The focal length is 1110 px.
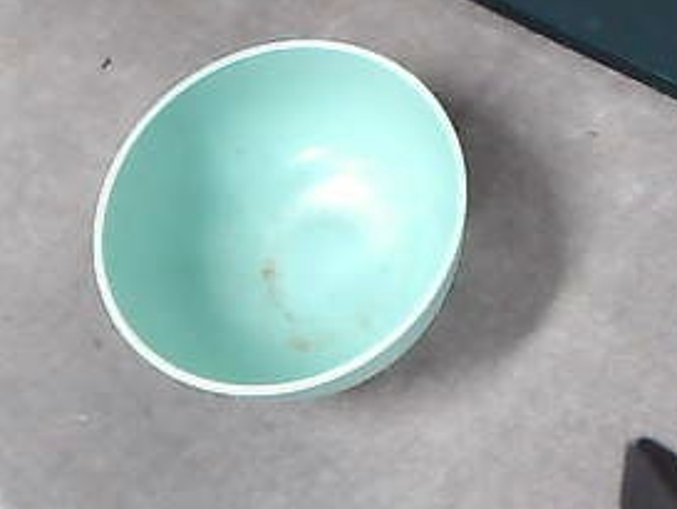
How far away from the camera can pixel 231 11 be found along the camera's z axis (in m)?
0.445

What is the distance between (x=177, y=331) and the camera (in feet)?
1.208

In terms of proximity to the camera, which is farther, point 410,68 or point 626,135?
point 410,68

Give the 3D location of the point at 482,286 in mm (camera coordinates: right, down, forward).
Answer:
(48, 11, 374)

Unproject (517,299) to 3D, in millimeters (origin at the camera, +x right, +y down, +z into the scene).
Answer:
(58, 15, 369)

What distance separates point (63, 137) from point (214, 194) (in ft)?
0.286

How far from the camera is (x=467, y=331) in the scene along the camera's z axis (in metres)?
0.370

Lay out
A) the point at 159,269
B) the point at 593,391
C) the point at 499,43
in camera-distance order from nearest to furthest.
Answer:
the point at 593,391
the point at 159,269
the point at 499,43

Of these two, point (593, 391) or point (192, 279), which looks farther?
point (192, 279)

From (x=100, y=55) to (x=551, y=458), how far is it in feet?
0.796

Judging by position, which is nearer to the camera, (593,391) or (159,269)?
(593,391)

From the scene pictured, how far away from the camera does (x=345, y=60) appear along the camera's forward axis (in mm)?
363

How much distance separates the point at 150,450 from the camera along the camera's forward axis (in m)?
0.382

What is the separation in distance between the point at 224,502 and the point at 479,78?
0.174m

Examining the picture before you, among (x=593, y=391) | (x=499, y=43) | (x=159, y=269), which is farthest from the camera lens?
(x=499, y=43)

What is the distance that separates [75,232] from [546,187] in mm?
177

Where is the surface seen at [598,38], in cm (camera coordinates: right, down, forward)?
(9.0, -7.5, 38.8)

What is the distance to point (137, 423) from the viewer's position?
388 millimetres

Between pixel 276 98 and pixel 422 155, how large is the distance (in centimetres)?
5.6

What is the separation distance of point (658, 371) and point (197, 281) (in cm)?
15.4

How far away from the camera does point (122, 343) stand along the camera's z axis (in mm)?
401

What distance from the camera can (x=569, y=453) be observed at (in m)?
0.346

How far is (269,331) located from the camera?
385 millimetres
